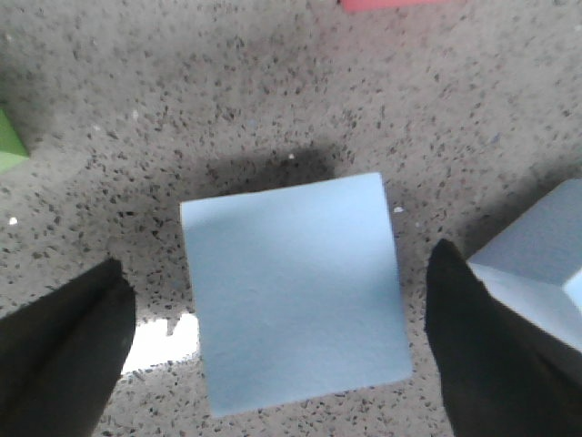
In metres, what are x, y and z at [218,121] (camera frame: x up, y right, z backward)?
(0.031, -0.030, -0.182)

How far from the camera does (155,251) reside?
0.18 metres

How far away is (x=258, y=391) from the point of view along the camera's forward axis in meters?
0.12

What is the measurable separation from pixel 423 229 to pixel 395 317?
7.2cm

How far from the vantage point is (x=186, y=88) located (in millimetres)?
181

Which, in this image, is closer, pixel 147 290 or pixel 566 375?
pixel 566 375

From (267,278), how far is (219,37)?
0.11 metres

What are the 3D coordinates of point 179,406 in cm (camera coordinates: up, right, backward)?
(-8.2, -4.4, -17.7)

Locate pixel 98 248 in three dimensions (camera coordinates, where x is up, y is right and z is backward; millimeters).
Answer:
(-19, -75, -175)

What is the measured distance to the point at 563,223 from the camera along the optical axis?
0.548ft

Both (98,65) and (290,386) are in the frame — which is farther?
(98,65)

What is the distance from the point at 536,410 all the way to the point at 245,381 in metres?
0.08

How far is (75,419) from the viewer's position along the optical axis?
7.4 cm

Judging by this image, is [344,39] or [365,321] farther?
[344,39]

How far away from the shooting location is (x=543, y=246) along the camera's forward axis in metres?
0.16

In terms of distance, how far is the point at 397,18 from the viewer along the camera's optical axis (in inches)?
7.56

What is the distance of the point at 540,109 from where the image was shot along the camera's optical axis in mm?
198

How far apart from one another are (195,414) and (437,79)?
0.17 metres

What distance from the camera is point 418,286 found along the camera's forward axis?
189 millimetres

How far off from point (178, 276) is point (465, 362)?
121mm

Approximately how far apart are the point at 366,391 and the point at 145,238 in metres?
0.11

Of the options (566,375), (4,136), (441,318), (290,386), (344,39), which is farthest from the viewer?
(344,39)

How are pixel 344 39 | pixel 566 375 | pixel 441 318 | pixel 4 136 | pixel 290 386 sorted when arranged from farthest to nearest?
pixel 344 39 > pixel 4 136 > pixel 290 386 > pixel 441 318 > pixel 566 375
